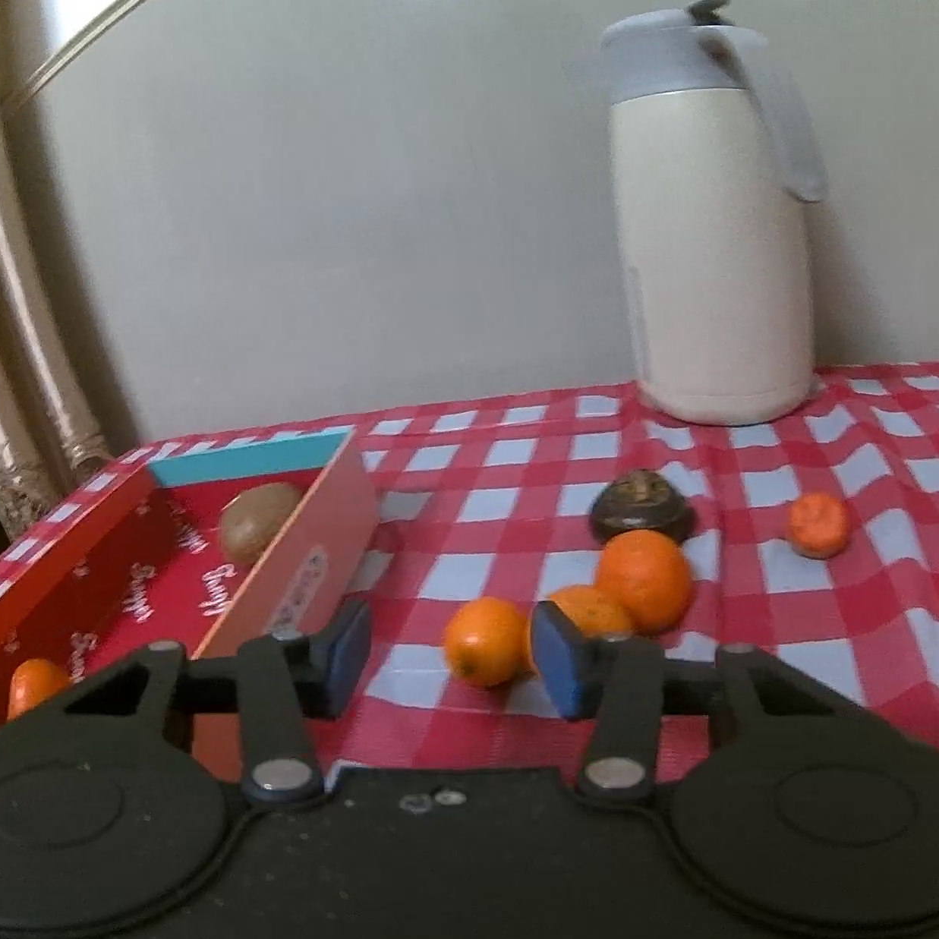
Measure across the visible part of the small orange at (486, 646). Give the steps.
Physical size ≈ 3.3 cm
Edges: (485, 596), (487, 689)
Apparent size = √((487 − 485)² + (689 − 596)²) = 93 px
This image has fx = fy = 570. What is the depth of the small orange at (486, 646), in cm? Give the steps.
Distance = focal length × physical size ÷ apparent size = 570 × 3.3 ÷ 93 = 20.2 cm
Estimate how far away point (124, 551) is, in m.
0.308
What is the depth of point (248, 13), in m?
0.367
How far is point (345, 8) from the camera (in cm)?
35.2
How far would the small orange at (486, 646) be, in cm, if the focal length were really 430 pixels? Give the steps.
Distance = focal length × physical size ÷ apparent size = 430 × 3.3 ÷ 93 = 15.3 cm
